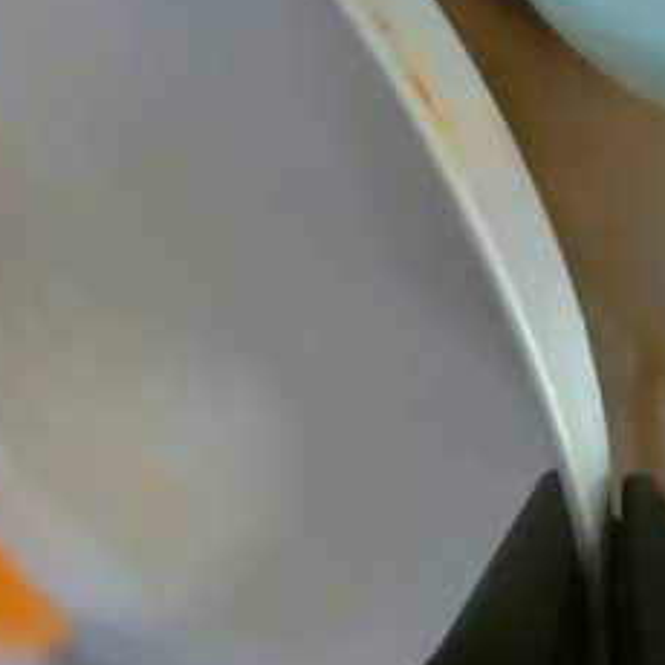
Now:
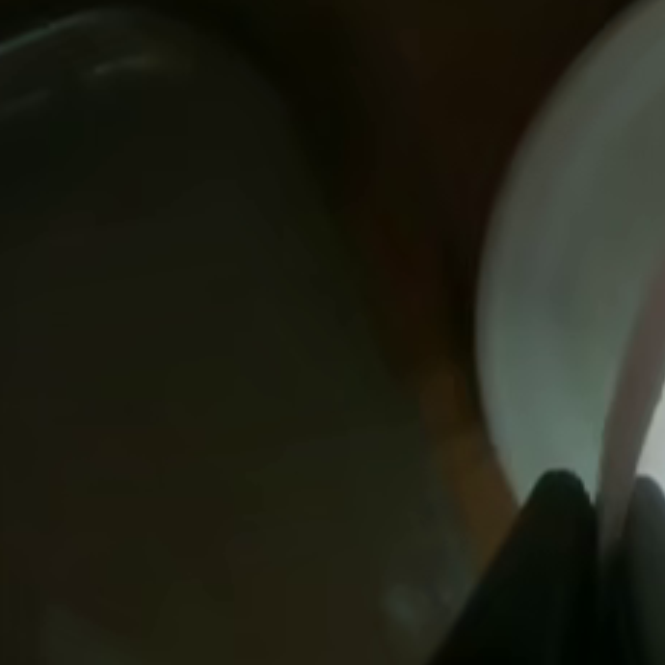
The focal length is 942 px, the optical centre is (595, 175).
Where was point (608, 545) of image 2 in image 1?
on the gripper
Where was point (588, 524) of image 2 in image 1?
on the gripper
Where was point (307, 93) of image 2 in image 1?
out of view
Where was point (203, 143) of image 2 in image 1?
out of view
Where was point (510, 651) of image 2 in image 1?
on the gripper
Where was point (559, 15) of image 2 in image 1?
out of view
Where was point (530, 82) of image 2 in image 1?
out of view
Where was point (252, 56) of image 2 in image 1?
out of view
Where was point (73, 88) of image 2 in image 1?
out of view
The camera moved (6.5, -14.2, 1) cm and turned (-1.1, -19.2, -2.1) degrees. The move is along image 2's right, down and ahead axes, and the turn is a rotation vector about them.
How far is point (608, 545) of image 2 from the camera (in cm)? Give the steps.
Same point in image 1: it moves with the camera, so can't triangulate
Depth by eye ≈ 8.4 cm
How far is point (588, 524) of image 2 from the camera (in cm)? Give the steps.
Same point in image 1: it moves with the camera, so can't triangulate
Depth by eye ≈ 8.2 cm
